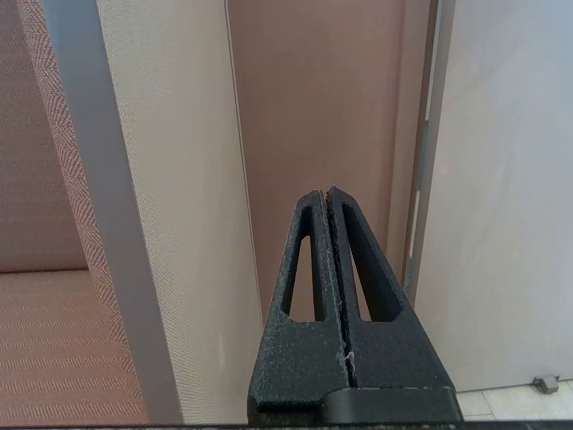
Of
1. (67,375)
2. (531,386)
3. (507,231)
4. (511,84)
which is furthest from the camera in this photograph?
(531,386)

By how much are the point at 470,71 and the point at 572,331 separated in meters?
0.595

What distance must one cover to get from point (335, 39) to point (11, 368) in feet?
1.922

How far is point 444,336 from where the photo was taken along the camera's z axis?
0.767 meters

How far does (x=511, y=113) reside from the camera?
0.560 meters

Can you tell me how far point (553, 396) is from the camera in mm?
821

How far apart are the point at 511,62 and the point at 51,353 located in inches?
27.89

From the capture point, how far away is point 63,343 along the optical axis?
0.493 m

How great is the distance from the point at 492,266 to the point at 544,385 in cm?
35.7

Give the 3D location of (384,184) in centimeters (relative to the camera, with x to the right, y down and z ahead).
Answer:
(16.2, -5.0, 64.8)

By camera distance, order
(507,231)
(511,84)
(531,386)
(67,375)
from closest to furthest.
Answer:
(67,375) < (511,84) < (507,231) < (531,386)

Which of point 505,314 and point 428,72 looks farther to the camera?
point 505,314

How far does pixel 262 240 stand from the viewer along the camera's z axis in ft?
2.238

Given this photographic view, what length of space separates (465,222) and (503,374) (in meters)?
0.418

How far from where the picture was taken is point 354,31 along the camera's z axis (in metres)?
0.536

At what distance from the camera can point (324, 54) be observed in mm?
548

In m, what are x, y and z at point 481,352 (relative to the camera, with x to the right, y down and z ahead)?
(0.402, 0.284, 0.793)

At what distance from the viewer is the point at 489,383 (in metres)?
0.838

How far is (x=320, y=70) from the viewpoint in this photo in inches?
21.99

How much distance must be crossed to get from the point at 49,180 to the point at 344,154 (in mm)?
421

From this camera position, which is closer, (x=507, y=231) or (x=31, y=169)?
(x=31, y=169)

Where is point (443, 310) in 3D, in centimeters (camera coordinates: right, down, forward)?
(29.9, 18.1, 73.4)

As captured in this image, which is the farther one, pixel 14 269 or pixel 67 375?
pixel 14 269
